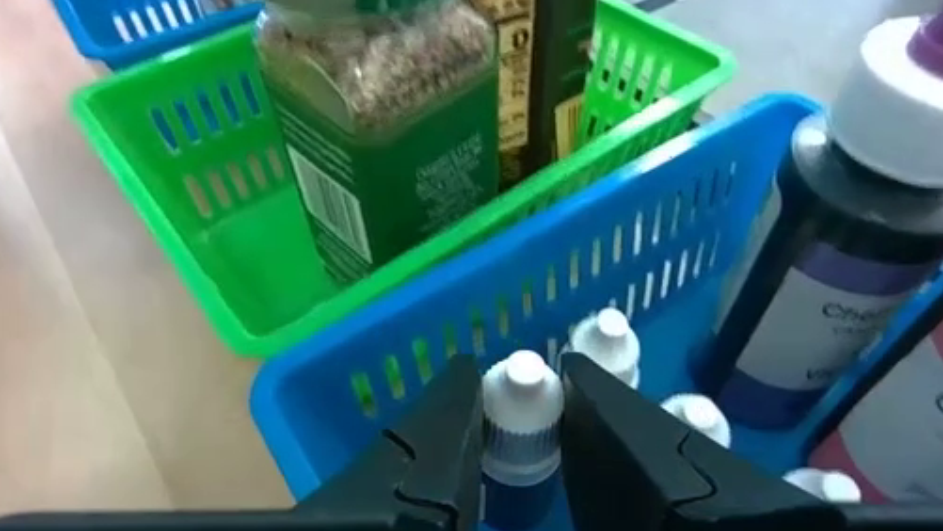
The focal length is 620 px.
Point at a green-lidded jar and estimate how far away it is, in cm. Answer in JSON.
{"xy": [377, 59], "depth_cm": 11.7}
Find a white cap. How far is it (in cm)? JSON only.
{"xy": [934, 128], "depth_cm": 9.1}
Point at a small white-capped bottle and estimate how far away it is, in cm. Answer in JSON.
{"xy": [524, 390], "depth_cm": 9.3}
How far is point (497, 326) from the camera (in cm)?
13.9
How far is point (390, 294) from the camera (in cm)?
12.0
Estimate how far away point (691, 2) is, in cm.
202.2
